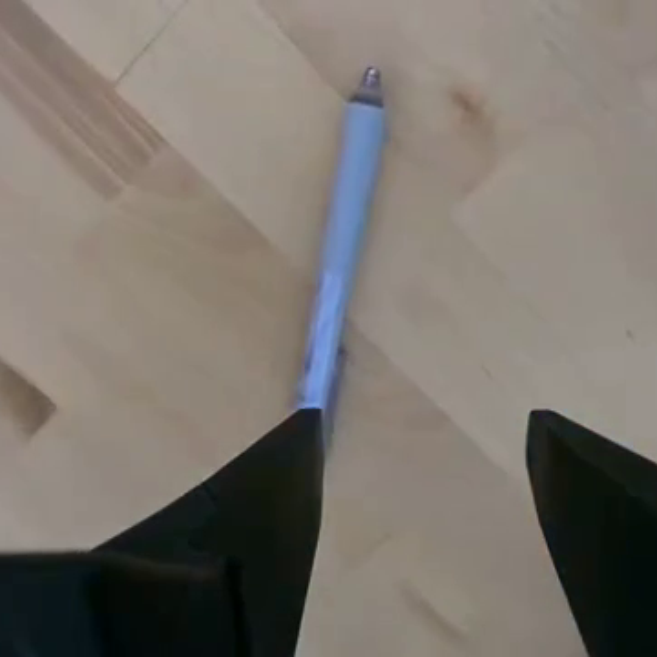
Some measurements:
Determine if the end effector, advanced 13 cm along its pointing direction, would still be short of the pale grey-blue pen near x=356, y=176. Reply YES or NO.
NO.
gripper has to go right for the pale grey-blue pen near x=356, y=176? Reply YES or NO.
NO.
